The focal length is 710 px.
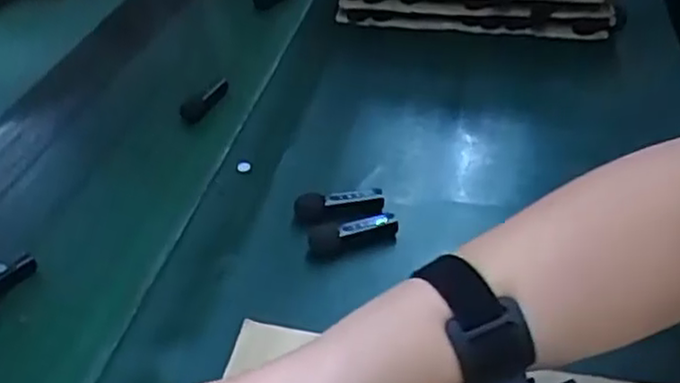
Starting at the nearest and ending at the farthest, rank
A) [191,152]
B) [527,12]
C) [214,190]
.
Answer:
[214,190]
[191,152]
[527,12]

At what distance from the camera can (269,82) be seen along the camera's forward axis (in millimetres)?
717

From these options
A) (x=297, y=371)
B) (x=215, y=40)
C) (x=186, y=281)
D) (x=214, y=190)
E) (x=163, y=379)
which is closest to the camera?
(x=297, y=371)

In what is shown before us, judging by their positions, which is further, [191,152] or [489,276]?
[191,152]

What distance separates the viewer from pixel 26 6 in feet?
3.39

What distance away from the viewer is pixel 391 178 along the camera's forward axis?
0.59 m

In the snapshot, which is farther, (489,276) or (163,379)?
(163,379)

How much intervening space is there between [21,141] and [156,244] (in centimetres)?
21.9

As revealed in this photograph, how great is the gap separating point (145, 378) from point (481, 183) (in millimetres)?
305

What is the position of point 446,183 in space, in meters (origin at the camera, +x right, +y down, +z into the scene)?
(0.087, -0.006, 0.582)

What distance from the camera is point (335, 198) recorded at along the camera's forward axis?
0.53m

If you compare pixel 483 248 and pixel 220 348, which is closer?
pixel 483 248

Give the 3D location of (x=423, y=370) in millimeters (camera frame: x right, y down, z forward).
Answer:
(35, 76, 297)

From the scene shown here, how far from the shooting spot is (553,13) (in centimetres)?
75.6

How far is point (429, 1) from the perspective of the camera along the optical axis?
77.9 cm

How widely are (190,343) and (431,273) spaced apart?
0.581ft

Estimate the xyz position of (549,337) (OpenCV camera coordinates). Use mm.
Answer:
(96, 67, 322)

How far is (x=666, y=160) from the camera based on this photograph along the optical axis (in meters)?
0.34

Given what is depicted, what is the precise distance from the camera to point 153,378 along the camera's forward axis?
0.41 meters

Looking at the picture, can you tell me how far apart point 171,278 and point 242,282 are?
47mm

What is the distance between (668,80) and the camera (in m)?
0.80

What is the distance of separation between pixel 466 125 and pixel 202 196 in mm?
256

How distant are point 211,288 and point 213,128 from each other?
8.13 inches
